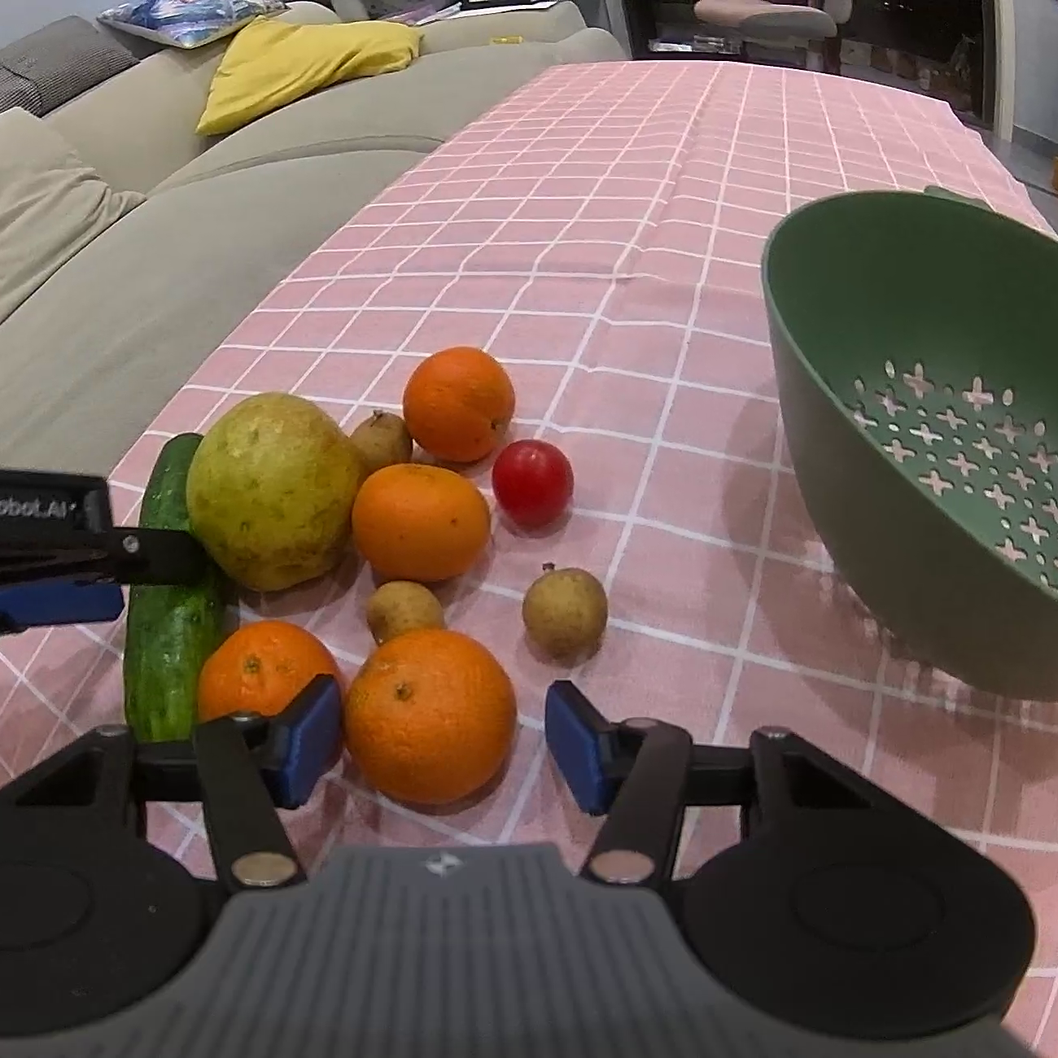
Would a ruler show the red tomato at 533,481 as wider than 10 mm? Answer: yes
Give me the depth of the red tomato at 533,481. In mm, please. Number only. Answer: 196
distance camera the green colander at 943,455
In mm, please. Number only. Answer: 179
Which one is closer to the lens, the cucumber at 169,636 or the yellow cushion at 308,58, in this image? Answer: cucumber
